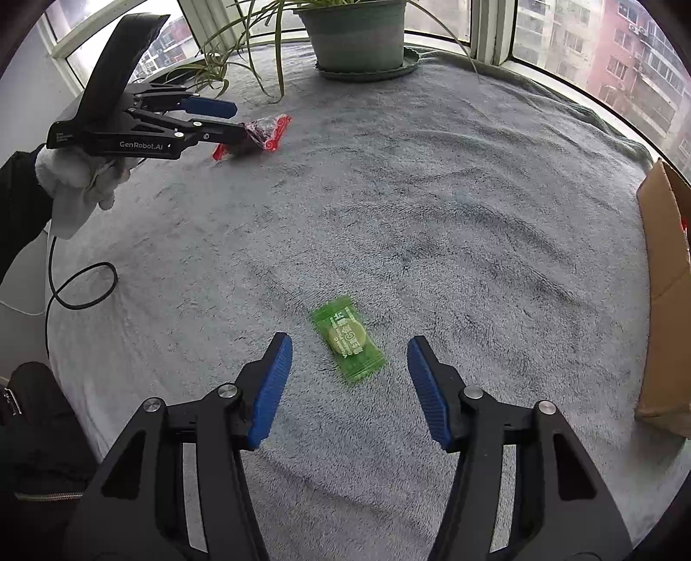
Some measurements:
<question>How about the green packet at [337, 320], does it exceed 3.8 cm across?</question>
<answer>no</answer>
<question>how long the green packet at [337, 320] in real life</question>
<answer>4.8 cm</answer>
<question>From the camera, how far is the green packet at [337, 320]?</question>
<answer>15.1 cm</answer>
